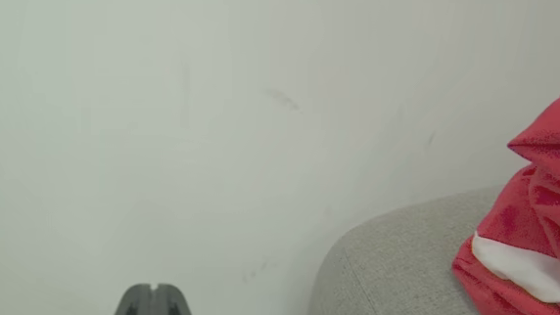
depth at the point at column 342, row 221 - 65.4 cm
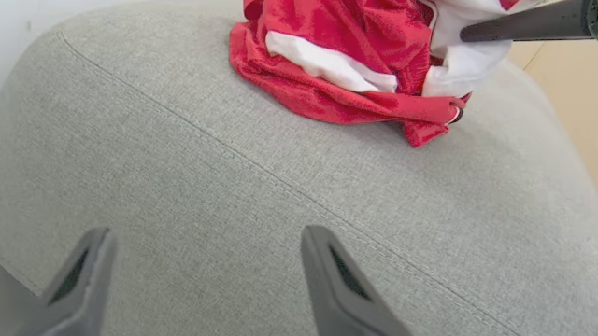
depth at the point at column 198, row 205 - 30.4 cm
